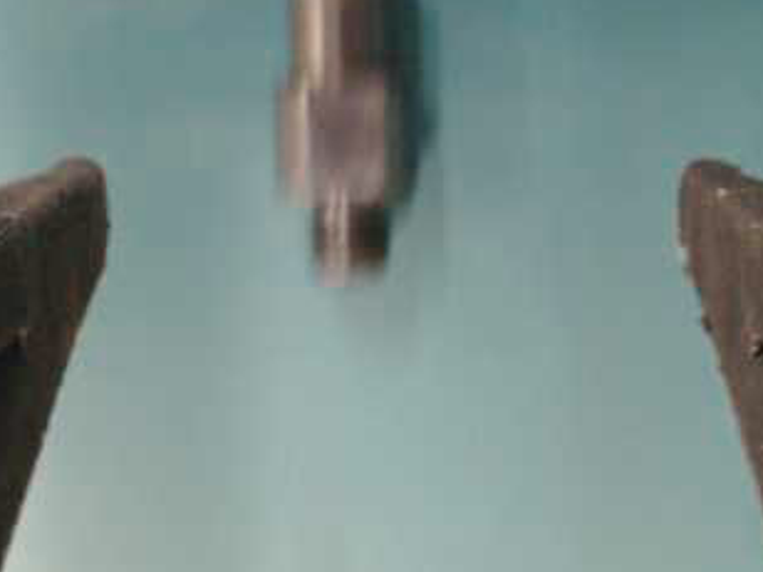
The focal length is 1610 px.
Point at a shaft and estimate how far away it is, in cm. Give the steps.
Pixel: (338, 16)
Edge pixels: (293, 23), (382, 23)
Apparent size = 382 - 293 = 89 px
True size ≈ 1.2 cm
Depth = focal length × true size / apparent size = 1610 × 1.2 / 89 = 21.7 cm
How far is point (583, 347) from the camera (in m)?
0.24
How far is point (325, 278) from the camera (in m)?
0.23
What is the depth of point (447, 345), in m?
0.23
